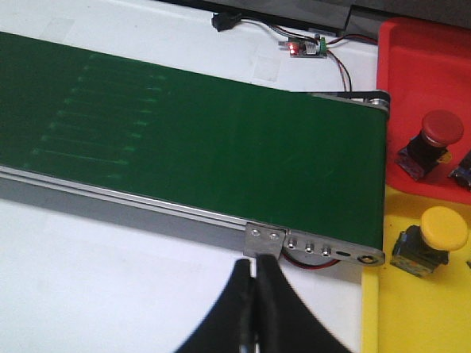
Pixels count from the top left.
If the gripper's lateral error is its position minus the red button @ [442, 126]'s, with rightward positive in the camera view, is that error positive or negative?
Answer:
negative
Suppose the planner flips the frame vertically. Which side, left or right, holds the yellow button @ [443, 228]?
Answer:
right
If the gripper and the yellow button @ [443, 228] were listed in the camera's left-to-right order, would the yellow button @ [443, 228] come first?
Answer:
no
